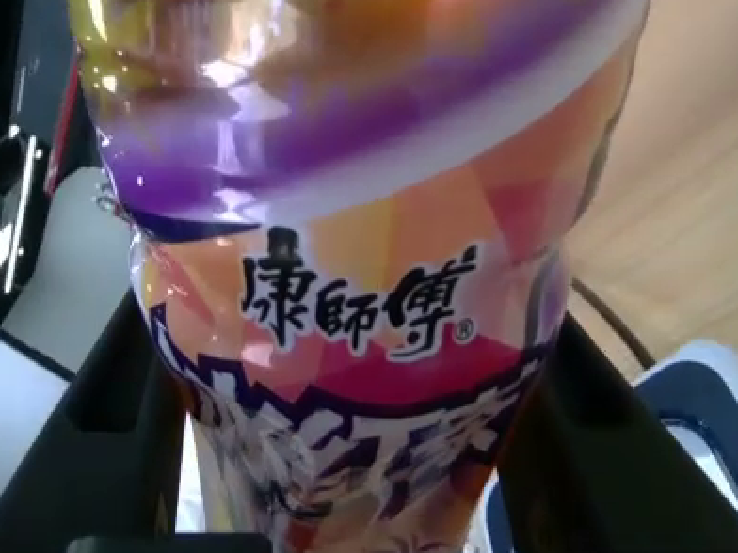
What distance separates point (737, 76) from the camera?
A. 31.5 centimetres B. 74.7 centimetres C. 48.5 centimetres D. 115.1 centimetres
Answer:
A. 31.5 centimetres
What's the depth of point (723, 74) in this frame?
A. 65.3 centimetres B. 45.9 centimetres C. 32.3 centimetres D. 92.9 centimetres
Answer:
C. 32.3 centimetres
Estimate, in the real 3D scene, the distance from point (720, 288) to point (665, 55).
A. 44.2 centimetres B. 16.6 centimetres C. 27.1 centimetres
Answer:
B. 16.6 centimetres
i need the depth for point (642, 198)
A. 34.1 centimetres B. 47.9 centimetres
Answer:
A. 34.1 centimetres
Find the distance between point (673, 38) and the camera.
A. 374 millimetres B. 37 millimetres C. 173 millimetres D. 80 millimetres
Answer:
A. 374 millimetres
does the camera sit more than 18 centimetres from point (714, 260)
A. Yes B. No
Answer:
A. Yes
